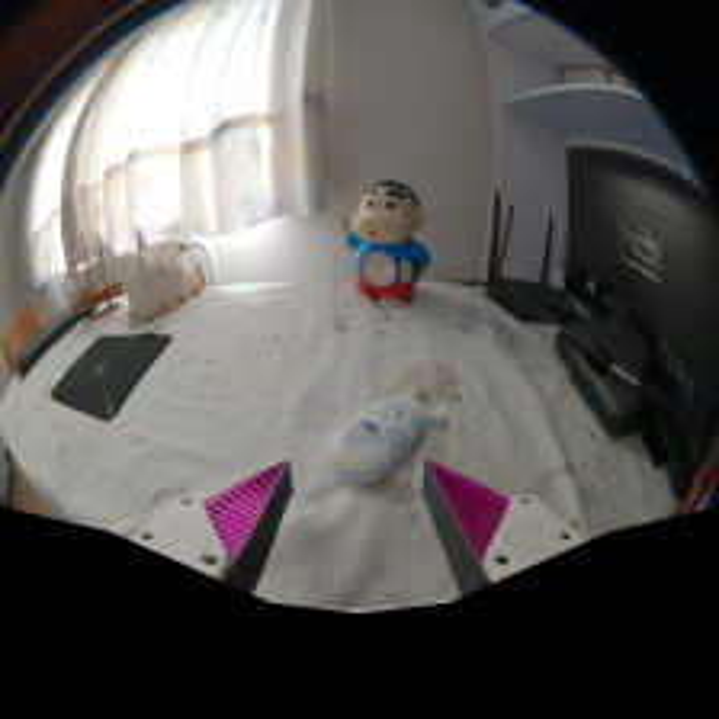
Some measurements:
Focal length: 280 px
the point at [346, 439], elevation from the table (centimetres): 2
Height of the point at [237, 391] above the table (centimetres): 0
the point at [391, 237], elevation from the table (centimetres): 13
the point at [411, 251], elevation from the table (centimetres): 10
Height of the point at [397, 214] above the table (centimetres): 17
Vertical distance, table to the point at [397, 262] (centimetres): 8
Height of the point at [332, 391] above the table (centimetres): 0
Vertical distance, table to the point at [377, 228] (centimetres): 14
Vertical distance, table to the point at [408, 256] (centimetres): 9
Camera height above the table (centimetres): 22
